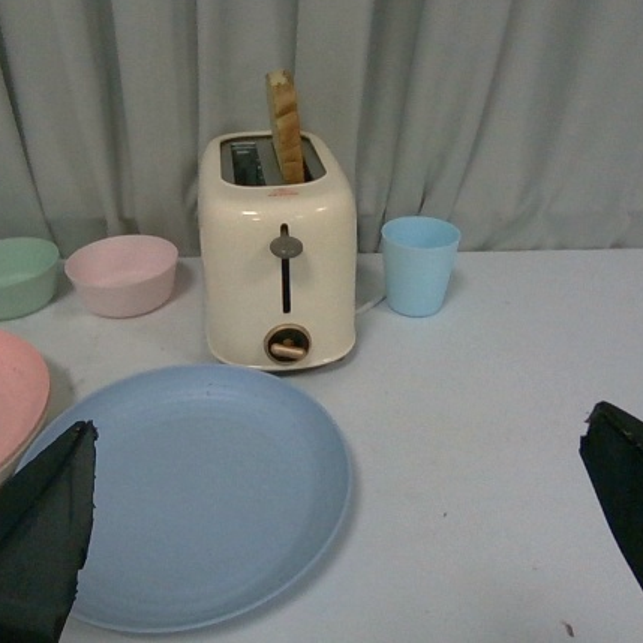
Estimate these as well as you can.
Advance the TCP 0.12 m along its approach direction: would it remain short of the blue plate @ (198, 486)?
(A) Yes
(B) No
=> (A)
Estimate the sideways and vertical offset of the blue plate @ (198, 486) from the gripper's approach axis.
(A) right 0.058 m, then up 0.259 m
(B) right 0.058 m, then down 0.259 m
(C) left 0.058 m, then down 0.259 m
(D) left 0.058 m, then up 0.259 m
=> (C)
